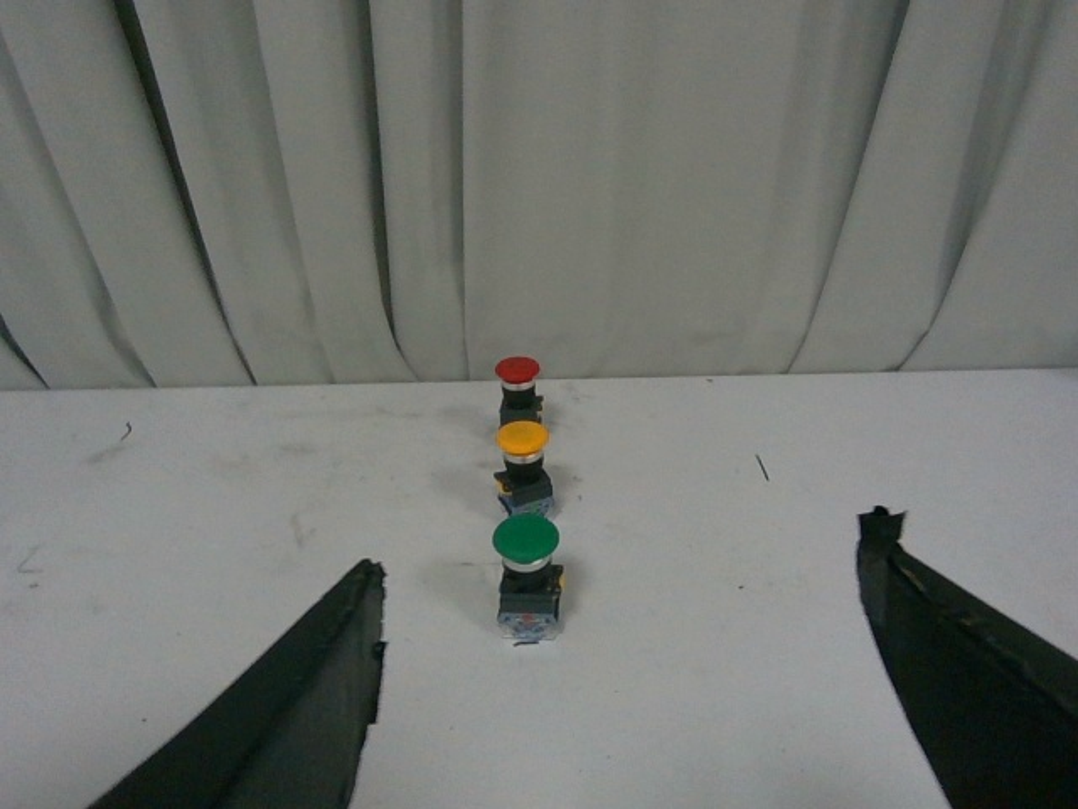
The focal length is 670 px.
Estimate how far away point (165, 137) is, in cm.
56.5
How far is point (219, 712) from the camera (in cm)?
7.2
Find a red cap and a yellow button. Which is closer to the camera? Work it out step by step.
Red cap: at (514, 369), depth ≈ 56.7 cm
Yellow button: at (522, 437), depth ≈ 47.3 cm
Comparison: 47.3 < 56.7
Closer to the camera: yellow button
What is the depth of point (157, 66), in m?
0.507
